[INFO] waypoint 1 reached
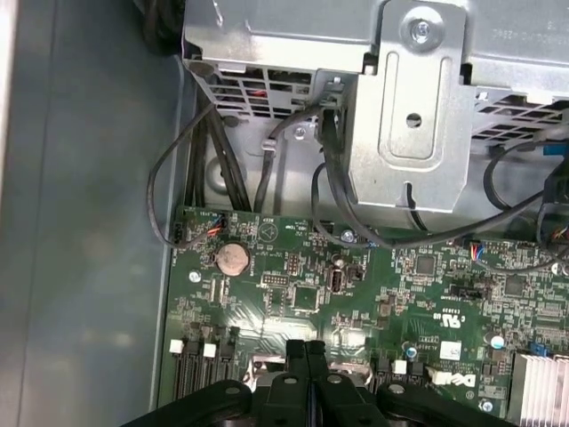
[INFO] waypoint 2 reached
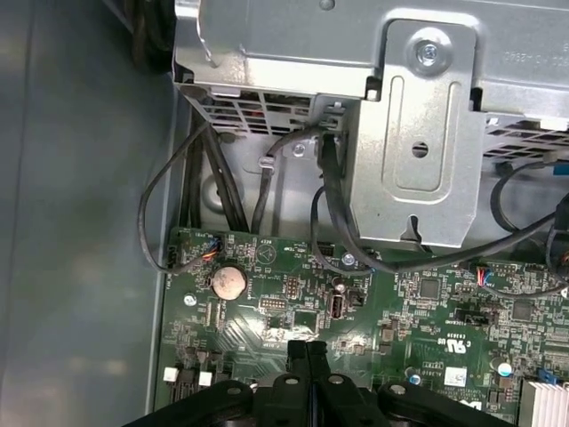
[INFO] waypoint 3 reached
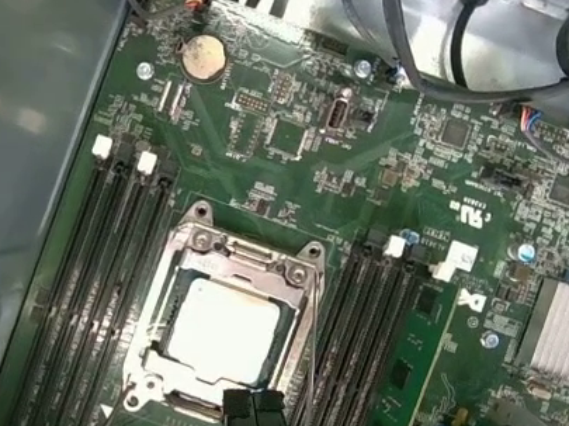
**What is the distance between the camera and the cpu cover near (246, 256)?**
0.253 metres

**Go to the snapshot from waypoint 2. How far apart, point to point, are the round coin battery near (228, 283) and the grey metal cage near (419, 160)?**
0.130 metres

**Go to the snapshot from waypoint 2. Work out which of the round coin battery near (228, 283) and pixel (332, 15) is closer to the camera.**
pixel (332, 15)

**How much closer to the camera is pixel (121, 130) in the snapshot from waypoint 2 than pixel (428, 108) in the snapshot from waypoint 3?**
0.119 metres

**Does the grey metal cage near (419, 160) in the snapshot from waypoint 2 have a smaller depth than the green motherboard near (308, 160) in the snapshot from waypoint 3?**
yes

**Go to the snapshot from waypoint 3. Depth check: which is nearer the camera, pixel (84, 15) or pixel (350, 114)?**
pixel (84, 15)

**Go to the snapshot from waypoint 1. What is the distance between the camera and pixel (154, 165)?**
0.190 metres

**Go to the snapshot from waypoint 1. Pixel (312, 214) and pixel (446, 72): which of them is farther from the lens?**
pixel (312, 214)

